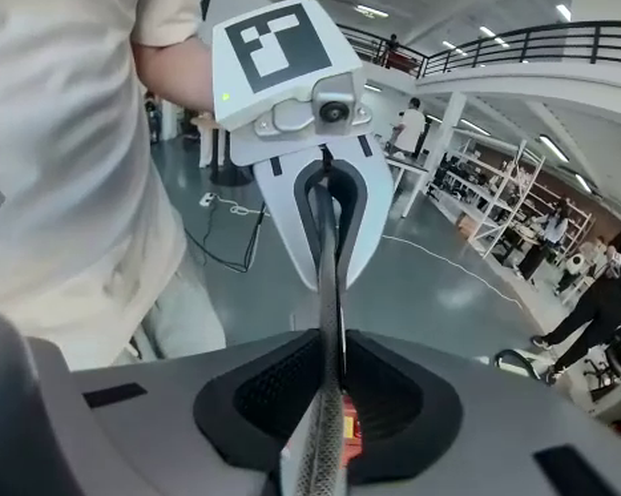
Of the point at (467, 85) and the point at (238, 142), which one is farther from the camera? Answer in a sentence.

My answer is the point at (467, 85).

